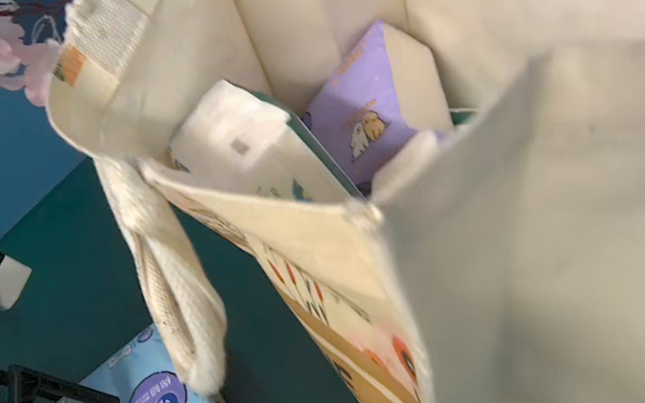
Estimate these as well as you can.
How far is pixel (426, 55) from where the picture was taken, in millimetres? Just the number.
392
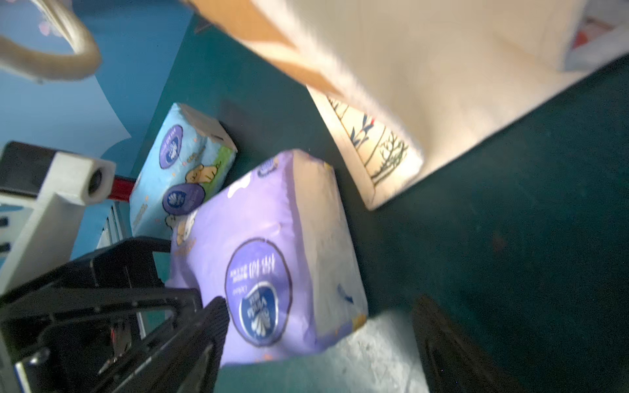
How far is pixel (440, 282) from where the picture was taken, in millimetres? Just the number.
113
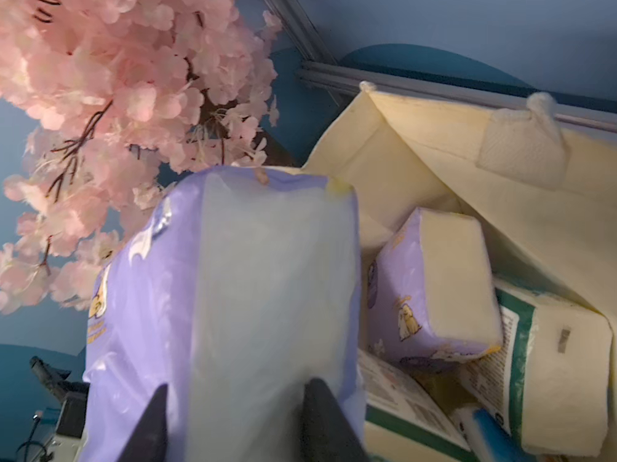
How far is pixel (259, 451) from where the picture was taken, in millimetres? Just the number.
82
